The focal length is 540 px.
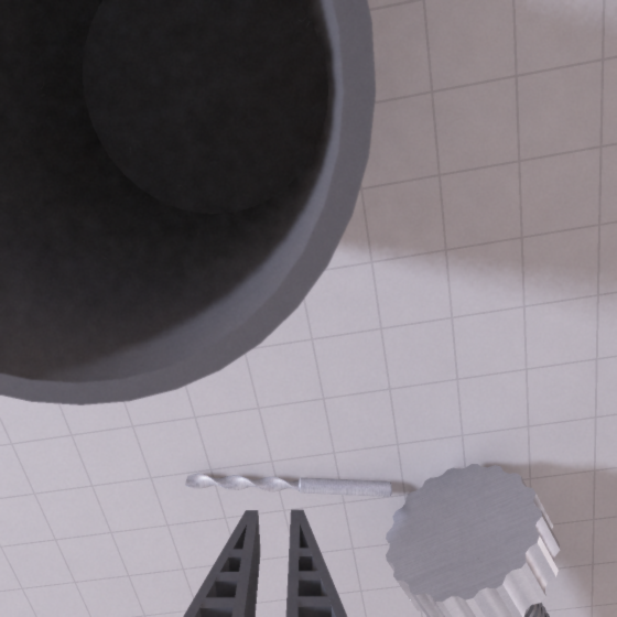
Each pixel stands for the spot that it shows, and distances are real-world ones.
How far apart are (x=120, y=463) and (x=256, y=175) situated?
0.354ft

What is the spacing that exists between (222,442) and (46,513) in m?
0.071

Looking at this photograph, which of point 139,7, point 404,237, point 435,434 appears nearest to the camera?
point 139,7

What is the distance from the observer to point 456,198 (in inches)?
5.83

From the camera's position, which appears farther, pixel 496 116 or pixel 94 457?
pixel 94 457

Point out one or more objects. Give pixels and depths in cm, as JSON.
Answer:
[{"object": "mug", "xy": [169, 183], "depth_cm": 14.4}, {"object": "bolt", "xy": [474, 545], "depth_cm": 15.1}]

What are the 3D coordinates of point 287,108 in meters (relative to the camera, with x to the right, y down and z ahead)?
(-0.005, -0.050, 0.136)

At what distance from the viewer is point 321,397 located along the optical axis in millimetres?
172

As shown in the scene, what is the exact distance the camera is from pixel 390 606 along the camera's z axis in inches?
8.11

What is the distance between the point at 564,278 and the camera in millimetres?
156

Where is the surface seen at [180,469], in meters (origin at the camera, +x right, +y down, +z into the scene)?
(-0.043, 0.055, 0.184)

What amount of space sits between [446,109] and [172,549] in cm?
17.2

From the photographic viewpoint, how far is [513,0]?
5.13 inches

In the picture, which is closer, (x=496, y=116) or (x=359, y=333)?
(x=496, y=116)

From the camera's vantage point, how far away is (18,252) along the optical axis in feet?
0.285

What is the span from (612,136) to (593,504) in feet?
0.399

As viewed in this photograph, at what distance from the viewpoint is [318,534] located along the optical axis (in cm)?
19.3

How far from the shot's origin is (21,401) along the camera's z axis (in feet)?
0.574
